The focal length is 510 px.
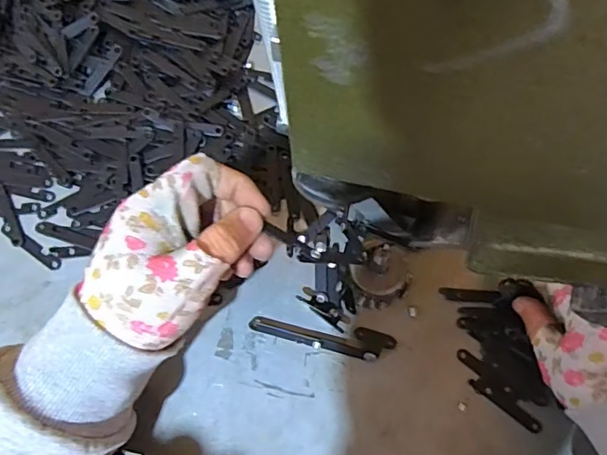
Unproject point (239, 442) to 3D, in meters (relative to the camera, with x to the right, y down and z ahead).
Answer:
(-0.042, 0.142, 0.325)

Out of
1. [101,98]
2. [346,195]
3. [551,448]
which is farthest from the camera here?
[101,98]

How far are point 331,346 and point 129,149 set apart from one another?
20.4 cm

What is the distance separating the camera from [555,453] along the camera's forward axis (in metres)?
0.314

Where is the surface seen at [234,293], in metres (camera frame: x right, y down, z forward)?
(-0.048, 0.047, 0.360)

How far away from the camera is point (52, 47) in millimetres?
412

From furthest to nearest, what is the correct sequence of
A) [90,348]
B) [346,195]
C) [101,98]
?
1. [101,98]
2. [90,348]
3. [346,195]

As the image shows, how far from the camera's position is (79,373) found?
25.0 centimetres

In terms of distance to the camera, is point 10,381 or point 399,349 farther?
point 399,349

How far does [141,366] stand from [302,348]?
0.115 m

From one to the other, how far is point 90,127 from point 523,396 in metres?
0.364

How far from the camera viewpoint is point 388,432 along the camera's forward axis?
0.324 m

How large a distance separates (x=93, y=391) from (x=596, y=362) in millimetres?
261

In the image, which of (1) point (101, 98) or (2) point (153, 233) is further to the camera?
(1) point (101, 98)

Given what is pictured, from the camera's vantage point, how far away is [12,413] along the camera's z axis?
0.240 meters

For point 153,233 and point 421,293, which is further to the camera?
point 421,293

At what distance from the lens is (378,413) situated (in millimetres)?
328

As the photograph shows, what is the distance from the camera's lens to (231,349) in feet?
1.139

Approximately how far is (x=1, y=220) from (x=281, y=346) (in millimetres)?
220

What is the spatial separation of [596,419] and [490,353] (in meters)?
0.089

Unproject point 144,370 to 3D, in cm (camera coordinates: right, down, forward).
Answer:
(-8.5, 7.8, 27.4)

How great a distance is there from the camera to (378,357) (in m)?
0.340

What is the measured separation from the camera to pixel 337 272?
35.9cm
